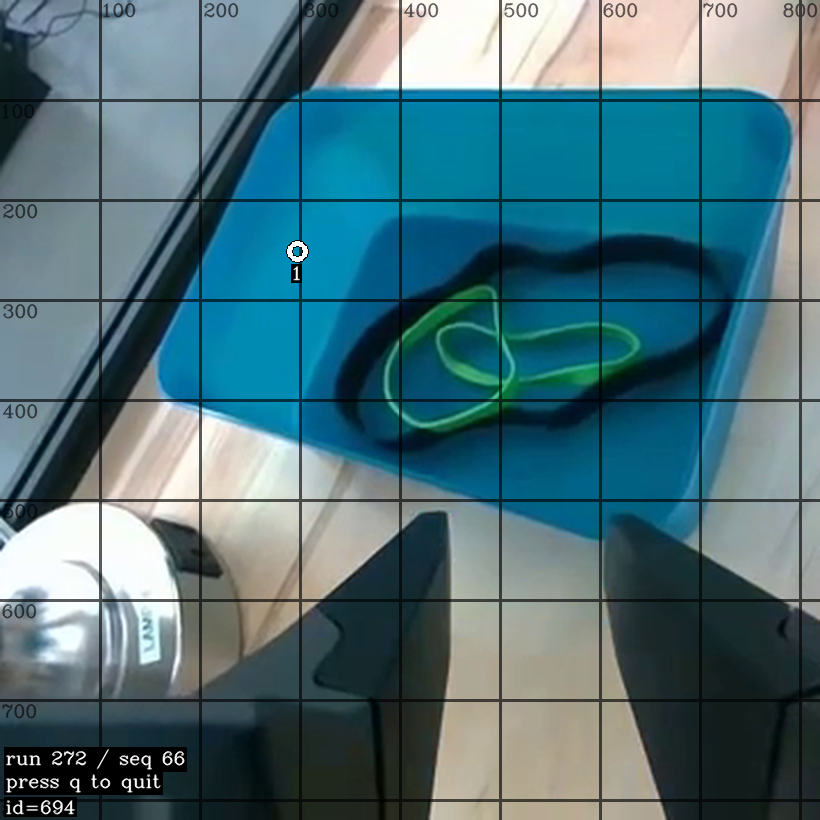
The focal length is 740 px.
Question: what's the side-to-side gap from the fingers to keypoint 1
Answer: left 0.076 m

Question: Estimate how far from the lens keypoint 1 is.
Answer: 0.293 m

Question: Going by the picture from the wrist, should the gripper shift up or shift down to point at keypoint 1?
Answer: up

